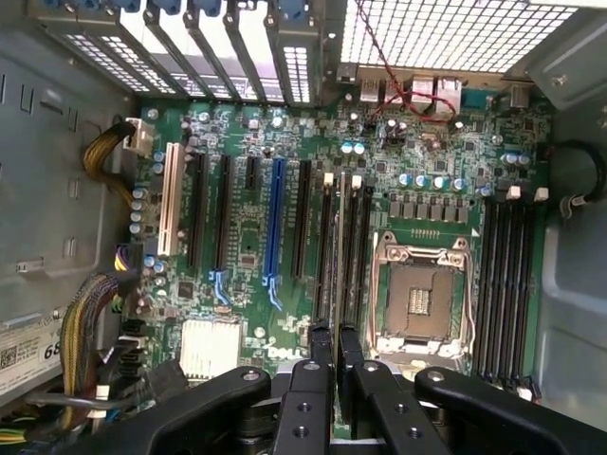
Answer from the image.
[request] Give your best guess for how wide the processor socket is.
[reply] 7.8 cm
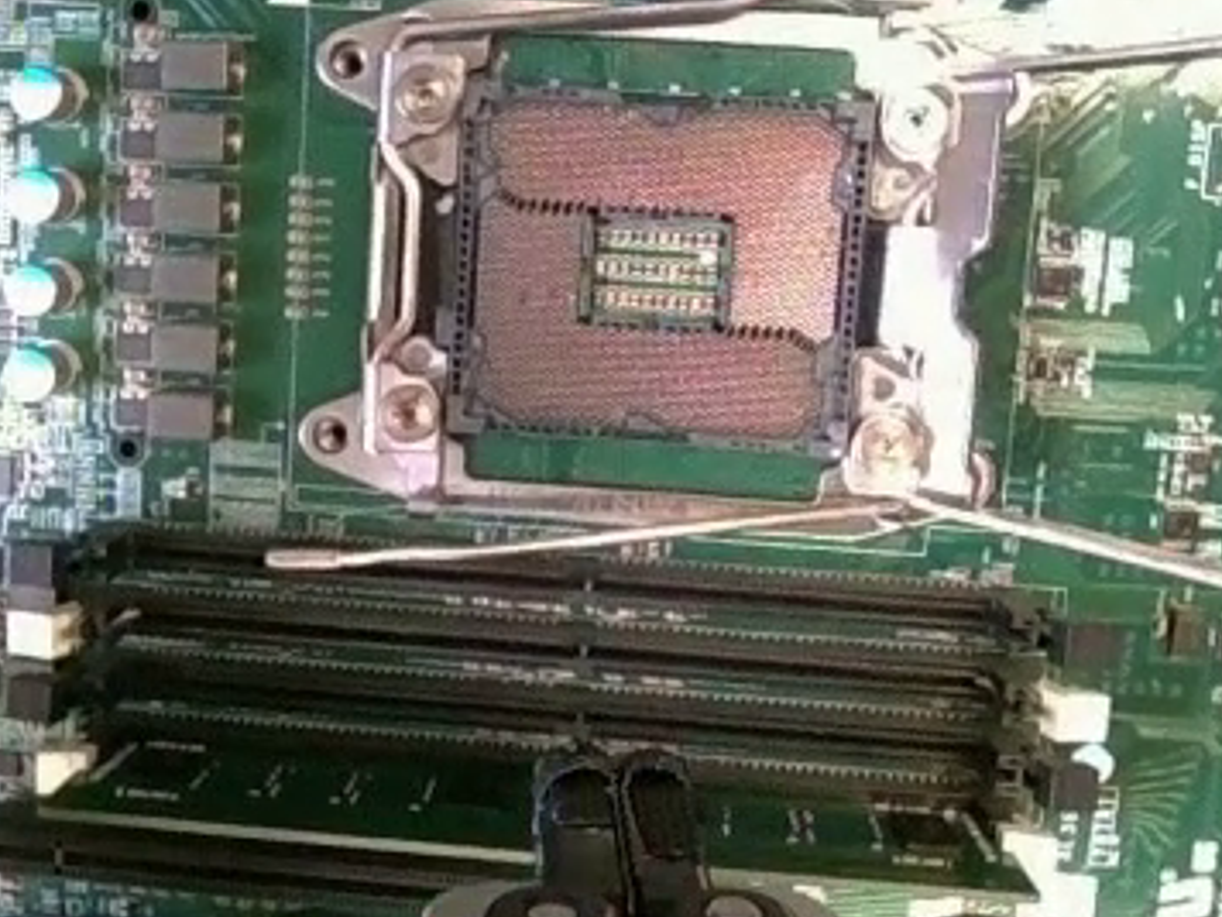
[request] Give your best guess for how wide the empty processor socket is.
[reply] 5.7 cm
